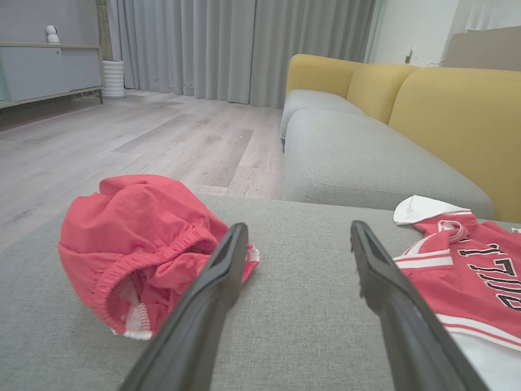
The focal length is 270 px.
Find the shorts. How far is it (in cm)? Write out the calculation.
Pixel: (134, 234)
Endpoints: (87, 306), (176, 181)
Size in the image = √((176 - 87)² + (306 - 181)²) = 153 px
Actual size ≈ 13.5 cm
Depth = focal length × actual size / size in the image = 270 × 13.5 / 153 = 23.8 cm
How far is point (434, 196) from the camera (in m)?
0.687
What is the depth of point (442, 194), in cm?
69.0
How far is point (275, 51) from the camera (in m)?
3.330
